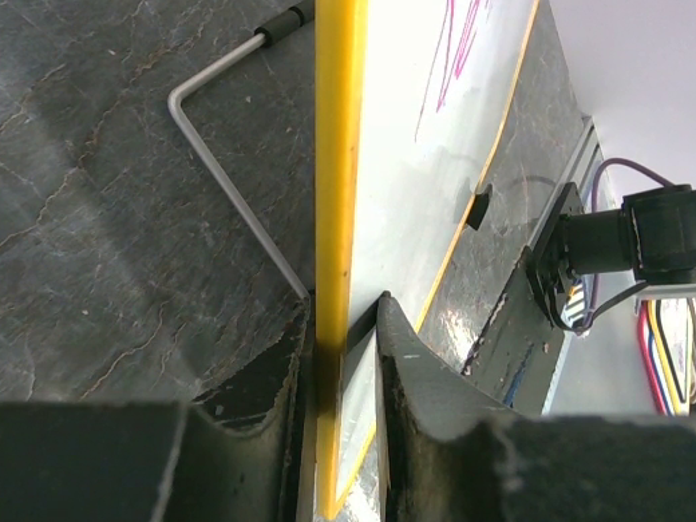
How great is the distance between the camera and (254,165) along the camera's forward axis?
0.233 m

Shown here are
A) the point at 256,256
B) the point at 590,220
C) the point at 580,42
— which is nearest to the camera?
the point at 256,256

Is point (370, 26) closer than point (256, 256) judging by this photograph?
Yes

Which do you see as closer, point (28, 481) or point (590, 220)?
point (28, 481)

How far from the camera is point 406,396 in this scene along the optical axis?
0.276 ft

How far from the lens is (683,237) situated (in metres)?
0.442

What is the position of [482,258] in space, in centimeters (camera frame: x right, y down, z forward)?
(10.4, -0.2, 40.6)

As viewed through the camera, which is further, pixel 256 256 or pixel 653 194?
pixel 653 194

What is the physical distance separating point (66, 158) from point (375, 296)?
0.371ft

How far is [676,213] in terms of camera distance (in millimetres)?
447

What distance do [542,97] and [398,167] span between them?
53.8 cm

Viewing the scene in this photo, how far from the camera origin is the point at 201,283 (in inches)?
8.07

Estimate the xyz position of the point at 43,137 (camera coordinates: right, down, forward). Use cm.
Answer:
(-9.6, -3.9, 16.5)

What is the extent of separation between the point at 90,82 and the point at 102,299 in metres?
0.074

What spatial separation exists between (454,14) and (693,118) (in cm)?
73.0

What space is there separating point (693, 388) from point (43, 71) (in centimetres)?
125.1

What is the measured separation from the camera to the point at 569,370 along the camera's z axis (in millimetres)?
532

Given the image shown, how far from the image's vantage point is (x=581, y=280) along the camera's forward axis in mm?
554

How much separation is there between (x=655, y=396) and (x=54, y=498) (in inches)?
39.09

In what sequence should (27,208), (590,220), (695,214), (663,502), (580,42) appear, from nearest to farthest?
(663,502), (27,208), (695,214), (590,220), (580,42)

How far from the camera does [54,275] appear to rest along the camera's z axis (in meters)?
0.163

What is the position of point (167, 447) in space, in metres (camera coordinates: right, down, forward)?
(-0.012, 0.013, 0.036)

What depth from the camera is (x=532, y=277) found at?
0.475 metres
